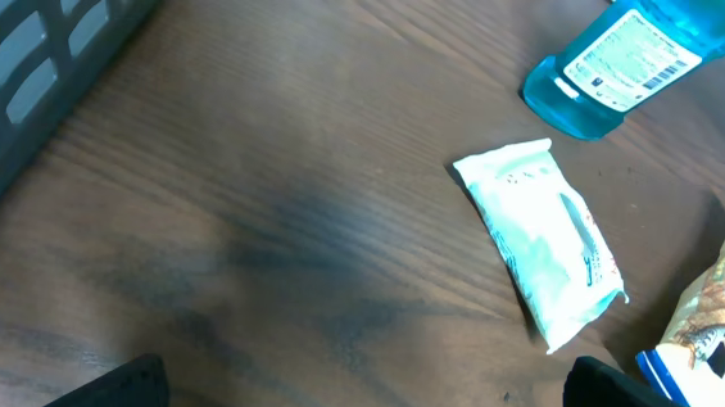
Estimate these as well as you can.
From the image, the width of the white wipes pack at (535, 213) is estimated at 5.6 centimetres.
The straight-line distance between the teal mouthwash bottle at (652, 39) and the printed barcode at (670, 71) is 2.7 centimetres.
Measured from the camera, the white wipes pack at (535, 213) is 24.1 centimetres away.
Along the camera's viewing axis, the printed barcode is 26.2 centimetres out.
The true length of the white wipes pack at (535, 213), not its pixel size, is 11.6 centimetres.
